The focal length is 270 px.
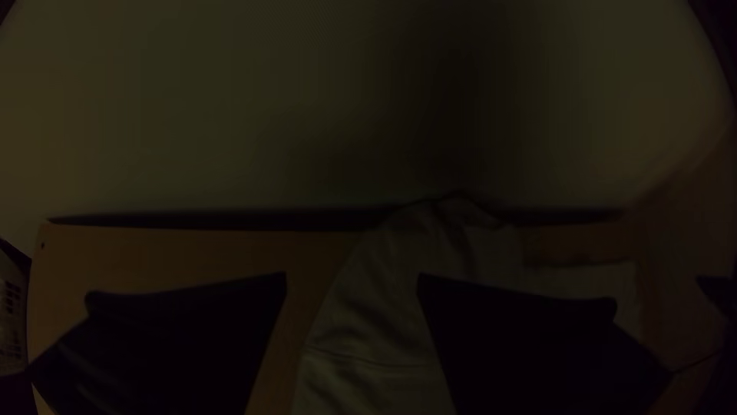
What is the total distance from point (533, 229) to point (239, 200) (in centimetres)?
32.8

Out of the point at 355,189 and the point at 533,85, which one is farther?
the point at 355,189

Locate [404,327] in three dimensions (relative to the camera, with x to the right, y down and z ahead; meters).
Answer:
(0.041, 0.091, 0.191)

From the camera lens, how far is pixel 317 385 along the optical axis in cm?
15.9

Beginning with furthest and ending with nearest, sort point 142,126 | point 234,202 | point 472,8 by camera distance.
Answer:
point 234,202 > point 142,126 > point 472,8

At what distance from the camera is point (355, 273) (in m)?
0.206

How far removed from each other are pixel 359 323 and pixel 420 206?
0.128 metres

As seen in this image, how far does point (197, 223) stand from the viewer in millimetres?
220

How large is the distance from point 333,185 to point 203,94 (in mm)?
133

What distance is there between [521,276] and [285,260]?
23.6 cm

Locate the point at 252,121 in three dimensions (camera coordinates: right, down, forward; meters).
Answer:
(-0.065, -0.059, 0.160)

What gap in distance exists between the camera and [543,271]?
0.242 m

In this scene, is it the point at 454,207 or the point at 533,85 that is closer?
the point at 533,85

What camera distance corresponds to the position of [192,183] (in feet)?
0.646

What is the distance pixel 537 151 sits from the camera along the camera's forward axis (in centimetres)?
22.3

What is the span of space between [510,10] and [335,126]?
0.470 ft

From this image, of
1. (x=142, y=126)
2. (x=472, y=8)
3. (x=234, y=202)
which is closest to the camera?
(x=472, y=8)

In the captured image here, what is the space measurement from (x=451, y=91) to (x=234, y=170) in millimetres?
171

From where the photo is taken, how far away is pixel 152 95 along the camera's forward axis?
0.390 feet

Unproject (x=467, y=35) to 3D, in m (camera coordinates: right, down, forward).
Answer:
(0.069, -0.104, 0.121)

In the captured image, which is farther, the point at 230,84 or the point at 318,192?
the point at 318,192

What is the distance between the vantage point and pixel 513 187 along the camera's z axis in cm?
27.6

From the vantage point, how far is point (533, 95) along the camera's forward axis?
160mm
